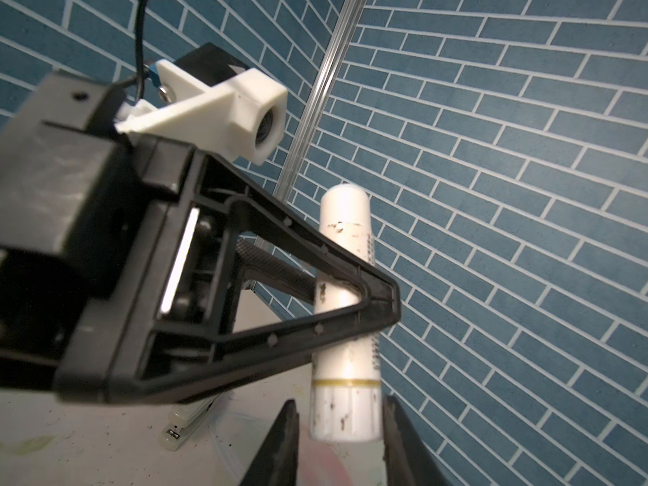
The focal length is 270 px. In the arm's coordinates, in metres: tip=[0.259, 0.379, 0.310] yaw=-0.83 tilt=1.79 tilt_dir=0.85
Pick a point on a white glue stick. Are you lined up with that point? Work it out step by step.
White glue stick: pixel (347, 370)
Spot straight below the gripper: (333, 411)
Gap right in the image: about -0.003 m
Gap up in the image: about -0.003 m
Image right, in the arm's axes = (cos(yaw), sin(yaw)) = (cos(-0.83), sin(-0.83)) = (0.675, -0.738)
Image up, in the arm's axes = (-sin(yaw), cos(yaw)) = (0.738, 0.675)
Move = gap right * image right + gap up * image up = -0.003 * (0.675, -0.738) + (-0.003) * (0.738, 0.675) = (-0.004, 0.000) m
New position = tip + move = (0.259, 0.379) + (-0.004, 0.000) = (0.255, 0.379) m
Distance to move = sqrt((-0.004)^2 + 0.000^2) = 0.004 m
Lined up (within 0.02 m)? 0.004 < 0.02, so yes
